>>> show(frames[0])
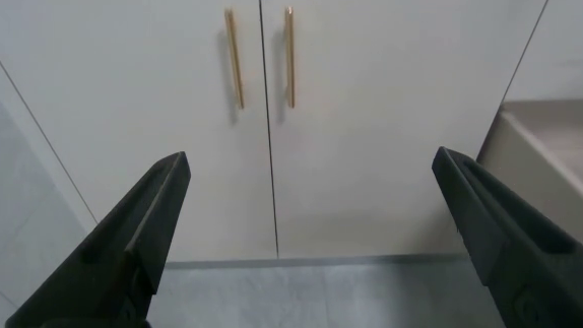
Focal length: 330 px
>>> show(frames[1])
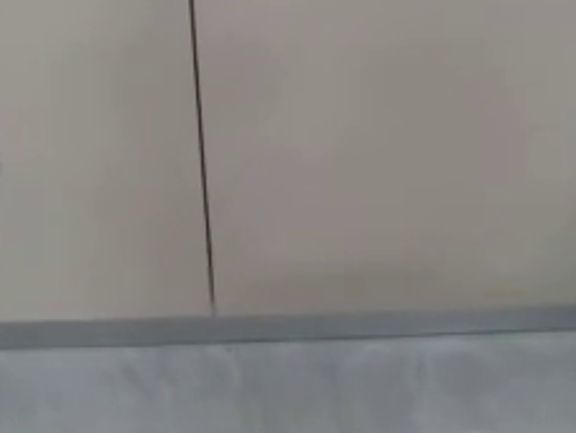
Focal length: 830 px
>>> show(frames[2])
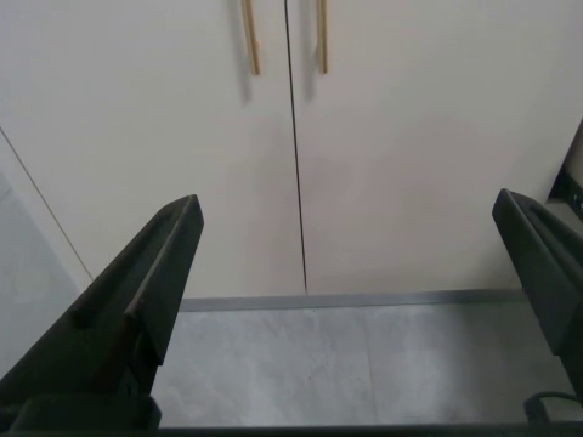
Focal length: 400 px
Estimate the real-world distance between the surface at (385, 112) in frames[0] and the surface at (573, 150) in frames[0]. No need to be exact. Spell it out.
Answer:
Forty centimetres.
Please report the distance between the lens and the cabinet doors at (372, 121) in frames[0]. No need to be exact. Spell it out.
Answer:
Fifty-eight centimetres.
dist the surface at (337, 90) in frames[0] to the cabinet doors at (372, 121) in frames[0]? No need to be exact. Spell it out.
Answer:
Nine centimetres.
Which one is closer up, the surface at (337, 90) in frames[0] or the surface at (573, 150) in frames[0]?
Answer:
The surface at (337, 90) in frames[0].
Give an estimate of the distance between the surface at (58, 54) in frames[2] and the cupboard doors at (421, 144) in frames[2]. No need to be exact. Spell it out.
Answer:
Forty-seven centimetres.
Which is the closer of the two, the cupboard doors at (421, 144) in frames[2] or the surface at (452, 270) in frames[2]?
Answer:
The cupboard doors at (421, 144) in frames[2].
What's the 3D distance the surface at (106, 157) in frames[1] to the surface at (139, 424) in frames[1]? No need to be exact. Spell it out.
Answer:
Thirty-one centimetres.
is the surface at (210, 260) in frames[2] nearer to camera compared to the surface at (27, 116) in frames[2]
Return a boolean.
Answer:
False
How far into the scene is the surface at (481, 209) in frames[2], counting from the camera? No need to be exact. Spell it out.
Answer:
Sixty-two centimetres.
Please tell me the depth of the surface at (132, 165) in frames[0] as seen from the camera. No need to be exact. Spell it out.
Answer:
Sixty-two centimetres.
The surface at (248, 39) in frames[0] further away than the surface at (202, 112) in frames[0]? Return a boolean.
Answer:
False
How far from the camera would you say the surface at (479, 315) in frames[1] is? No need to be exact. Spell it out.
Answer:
Eighty-nine centimetres.
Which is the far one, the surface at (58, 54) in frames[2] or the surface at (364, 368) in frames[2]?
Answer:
The surface at (364, 368) in frames[2].
